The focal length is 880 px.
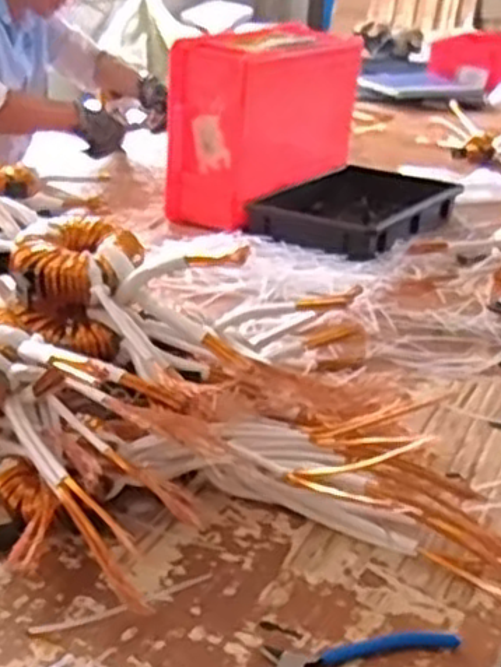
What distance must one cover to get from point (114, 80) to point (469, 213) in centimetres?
86.6

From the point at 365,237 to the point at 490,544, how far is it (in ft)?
2.537

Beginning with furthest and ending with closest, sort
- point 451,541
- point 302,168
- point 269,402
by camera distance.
point 302,168
point 269,402
point 451,541

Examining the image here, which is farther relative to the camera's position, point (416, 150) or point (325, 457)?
point (416, 150)

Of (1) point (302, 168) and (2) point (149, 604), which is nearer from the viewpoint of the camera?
(2) point (149, 604)

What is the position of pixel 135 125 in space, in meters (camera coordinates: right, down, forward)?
(-0.266, -0.473, 2.082)

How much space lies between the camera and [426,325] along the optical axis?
121.1cm

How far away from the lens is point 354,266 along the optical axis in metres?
1.390

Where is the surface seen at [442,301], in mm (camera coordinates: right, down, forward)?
(280, -45, 1331)

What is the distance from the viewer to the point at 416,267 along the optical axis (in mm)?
1423

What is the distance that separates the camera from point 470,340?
1.170 meters

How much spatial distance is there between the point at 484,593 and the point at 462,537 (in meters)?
0.053

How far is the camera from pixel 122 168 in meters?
1.956

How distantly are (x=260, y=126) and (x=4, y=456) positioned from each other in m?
1.009

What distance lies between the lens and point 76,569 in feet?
2.344

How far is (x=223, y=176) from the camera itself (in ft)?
5.009

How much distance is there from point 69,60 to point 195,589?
1.626 metres

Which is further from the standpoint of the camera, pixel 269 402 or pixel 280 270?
pixel 280 270

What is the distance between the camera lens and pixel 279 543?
762 mm

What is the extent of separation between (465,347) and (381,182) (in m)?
0.742

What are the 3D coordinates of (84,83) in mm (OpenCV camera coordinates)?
(-378, -564, 2066)

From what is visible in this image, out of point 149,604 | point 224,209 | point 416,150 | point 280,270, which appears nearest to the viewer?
point 149,604

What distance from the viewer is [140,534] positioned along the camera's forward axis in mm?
767
